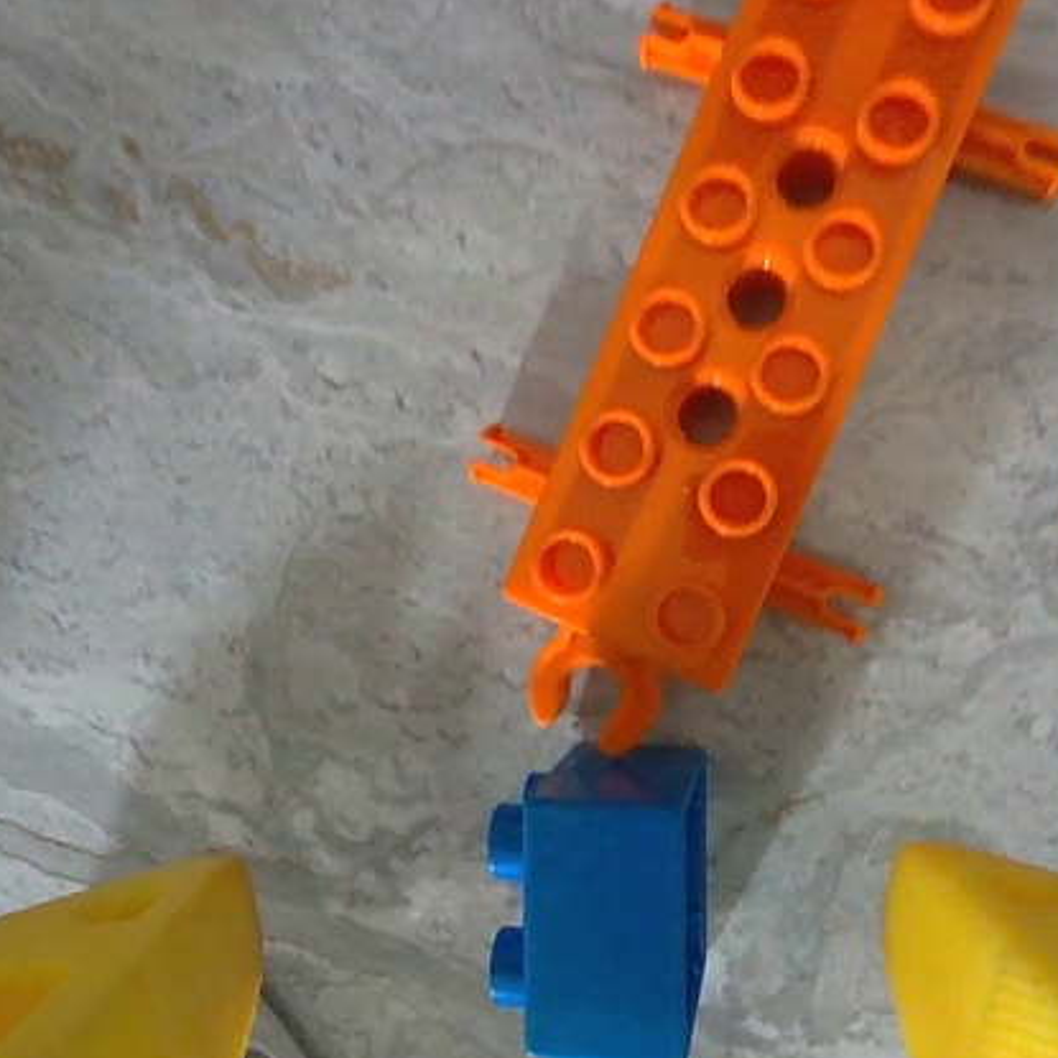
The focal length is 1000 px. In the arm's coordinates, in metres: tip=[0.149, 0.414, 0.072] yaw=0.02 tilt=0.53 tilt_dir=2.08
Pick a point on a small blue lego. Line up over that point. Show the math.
Small blue lego: pixel (605, 913)
Going straight down, the gripper lands at: (623, 835)
Offset right in the picture ≈ -0.003 m
Offset up in the picture ≈ -0.009 m
Picture right, in the arm's axes = (cos(yaw), sin(yaw)) = (cos(0.02), sin(0.02)) = (1.000, 0.020)
Picture up, in the arm's axes = (-sin(yaw), cos(yaw)) = (-0.020, 1.000)
Move = offset right × picture right + offset up × picture up = -0.003 × (1.000, 0.020) + (-0.009) × (-0.020, 1.000) = (-0.003, -0.009) m
Target = tip + move = (0.149, 0.414) + (-0.003, -0.009) = (0.146, 0.405) m
Length of the move = √((-0.003)² + (-0.009)²) = 0.009 m
Lined up already (within 0.02 m)? 0.009 < 0.02, so yes
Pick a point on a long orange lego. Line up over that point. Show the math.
Long orange lego: pixel (778, 297)
Going straight down, the gripper lands at: (623, 835)
Offset right in the picture ≈ 0.017 m
Offset up in the picture ≈ 0.065 m
Picture right, in the arm's axes = (cos(yaw), sin(yaw)) = (cos(0.02), sin(0.02)) = (1.000, 0.020)
Picture up, in the arm's axes = (-sin(yaw), cos(yaw)) = (-0.020, 1.000)
Move = offset right × picture right + offset up × picture up = 0.017 × (1.000, 0.020) + 0.065 × (-0.020, 1.000) = (0.016, 0.065) m
Target = tip + move = (0.149, 0.414) + (0.016, 0.065) = (0.165, 0.479) m
Length of the move = √(0.016² + 0.065²) = 0.067 m
Lined up already (within 0.02 m)? 0.067 ≥ 0.02, so no
